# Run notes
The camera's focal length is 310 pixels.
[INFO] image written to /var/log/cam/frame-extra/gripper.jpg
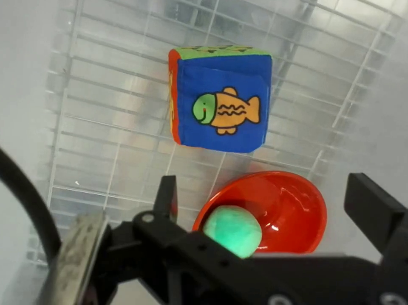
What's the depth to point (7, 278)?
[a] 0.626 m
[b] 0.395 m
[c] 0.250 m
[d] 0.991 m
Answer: b
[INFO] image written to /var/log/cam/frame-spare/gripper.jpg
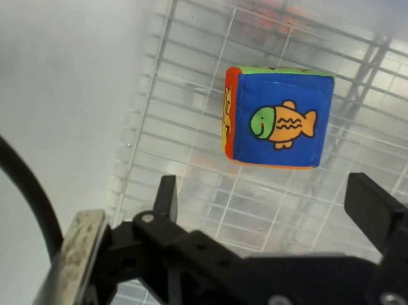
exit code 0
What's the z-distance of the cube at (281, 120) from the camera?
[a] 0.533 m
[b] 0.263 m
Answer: b
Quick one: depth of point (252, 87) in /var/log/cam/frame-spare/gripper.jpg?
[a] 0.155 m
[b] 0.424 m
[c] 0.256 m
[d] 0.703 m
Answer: c
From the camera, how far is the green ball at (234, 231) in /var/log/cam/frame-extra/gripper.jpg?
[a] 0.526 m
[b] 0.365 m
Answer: b
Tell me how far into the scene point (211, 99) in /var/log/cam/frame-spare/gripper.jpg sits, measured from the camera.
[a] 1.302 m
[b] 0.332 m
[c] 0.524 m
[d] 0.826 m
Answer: b
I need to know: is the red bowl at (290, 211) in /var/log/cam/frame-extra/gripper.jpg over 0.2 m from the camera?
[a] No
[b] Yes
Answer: b
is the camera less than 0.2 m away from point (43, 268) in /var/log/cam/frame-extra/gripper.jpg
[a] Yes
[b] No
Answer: b
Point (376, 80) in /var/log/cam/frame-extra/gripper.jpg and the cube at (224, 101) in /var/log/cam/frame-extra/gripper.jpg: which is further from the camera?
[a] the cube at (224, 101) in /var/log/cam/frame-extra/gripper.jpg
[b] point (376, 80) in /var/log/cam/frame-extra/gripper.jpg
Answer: b
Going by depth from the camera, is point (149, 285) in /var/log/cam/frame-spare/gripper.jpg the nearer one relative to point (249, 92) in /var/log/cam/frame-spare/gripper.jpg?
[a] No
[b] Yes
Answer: b
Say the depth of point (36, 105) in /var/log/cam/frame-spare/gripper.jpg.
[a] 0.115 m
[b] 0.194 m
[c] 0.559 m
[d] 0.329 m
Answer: d
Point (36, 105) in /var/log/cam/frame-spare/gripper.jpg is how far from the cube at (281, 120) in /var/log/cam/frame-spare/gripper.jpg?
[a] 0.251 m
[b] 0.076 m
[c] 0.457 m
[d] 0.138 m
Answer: a
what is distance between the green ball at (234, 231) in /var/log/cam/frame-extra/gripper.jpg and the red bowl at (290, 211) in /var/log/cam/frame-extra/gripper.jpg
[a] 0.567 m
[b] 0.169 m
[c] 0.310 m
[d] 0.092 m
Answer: d
